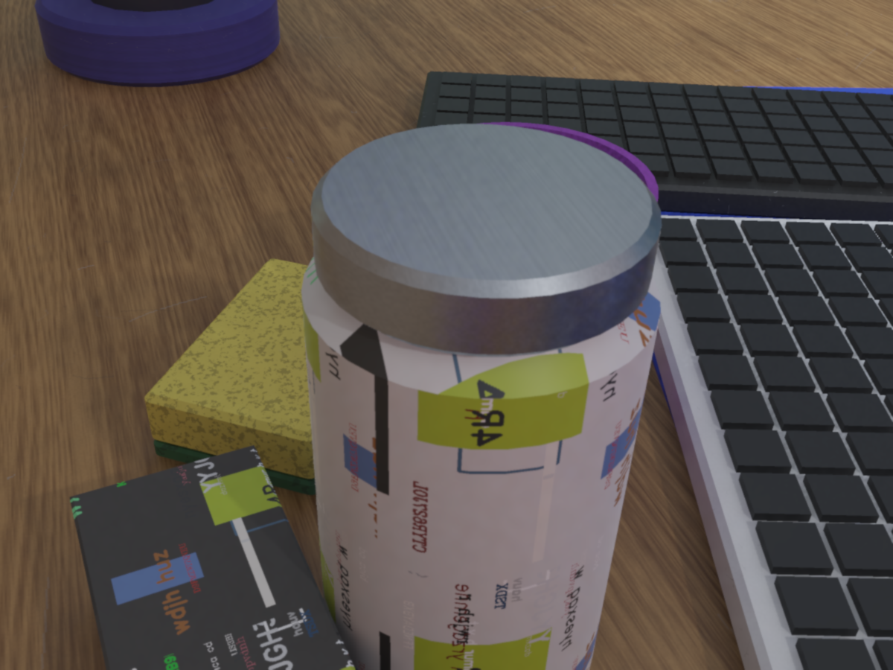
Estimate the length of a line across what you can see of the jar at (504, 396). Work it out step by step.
Actual size ≈ 6.3 cm
Edges: (309, 396), (644, 396)
Size in pixels = 644 − 309 = 335 px
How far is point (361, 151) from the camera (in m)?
0.182
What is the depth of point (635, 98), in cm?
50.5
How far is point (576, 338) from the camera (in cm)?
15.5
